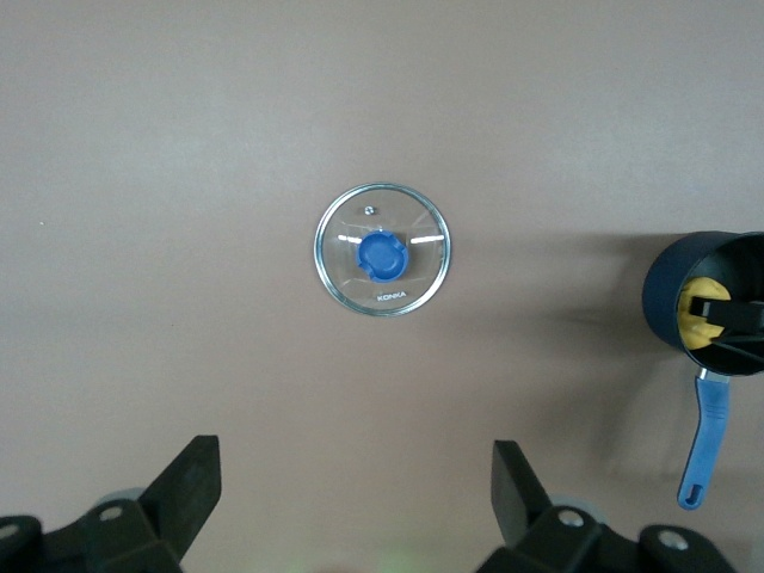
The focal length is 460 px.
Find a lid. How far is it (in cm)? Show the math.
Position in the image: (382, 250)
Edge pixels: (314, 249), (449, 249)
Size in the image = 449 - 314 = 135 px
Physical size: about 17.3 cm
Distance = focal length * physical size / size in the image = 460 * 17.3 / 135 = 58.9 cm
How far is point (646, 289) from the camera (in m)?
0.595
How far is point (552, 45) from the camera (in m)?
0.550
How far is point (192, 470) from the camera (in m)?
0.129
